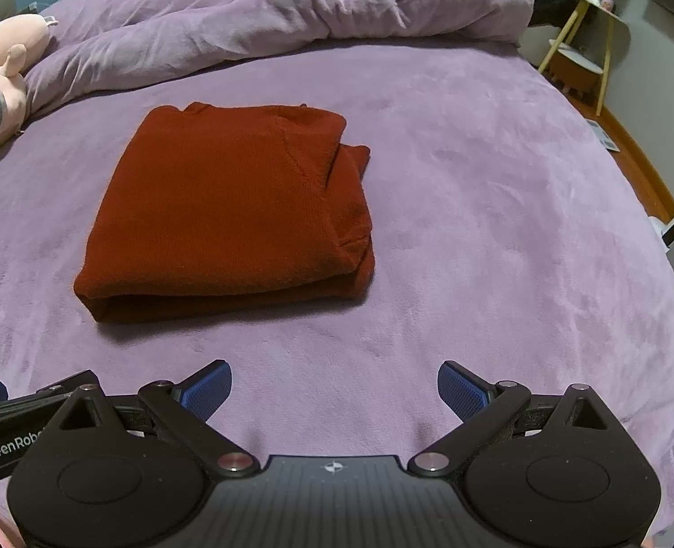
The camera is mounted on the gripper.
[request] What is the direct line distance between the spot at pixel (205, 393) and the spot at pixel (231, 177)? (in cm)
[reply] 13.1 cm.
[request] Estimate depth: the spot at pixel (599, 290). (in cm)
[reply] 22.8 cm.
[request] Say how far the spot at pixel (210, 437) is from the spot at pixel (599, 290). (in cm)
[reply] 31.0 cm.
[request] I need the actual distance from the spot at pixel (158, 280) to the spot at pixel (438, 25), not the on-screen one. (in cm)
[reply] 59.0 cm.
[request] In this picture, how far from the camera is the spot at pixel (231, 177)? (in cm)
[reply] 18.5 cm.
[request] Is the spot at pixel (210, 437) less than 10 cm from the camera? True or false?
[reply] True.
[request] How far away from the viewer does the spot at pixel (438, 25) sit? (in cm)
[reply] 44.4 cm.
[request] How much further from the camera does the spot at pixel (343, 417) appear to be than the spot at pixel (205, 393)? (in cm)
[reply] 8.4 cm.
